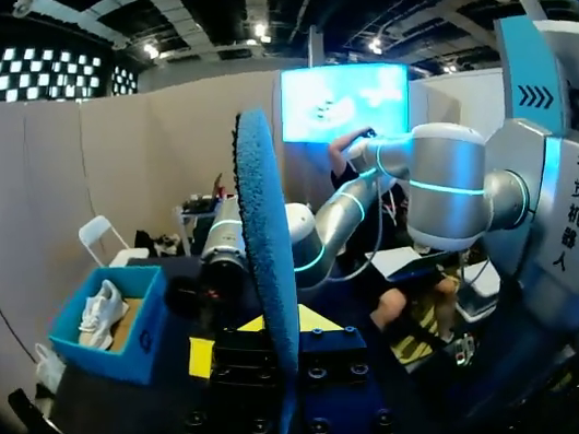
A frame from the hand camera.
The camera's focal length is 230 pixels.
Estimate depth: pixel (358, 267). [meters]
1.275 m
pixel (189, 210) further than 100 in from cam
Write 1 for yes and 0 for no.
0
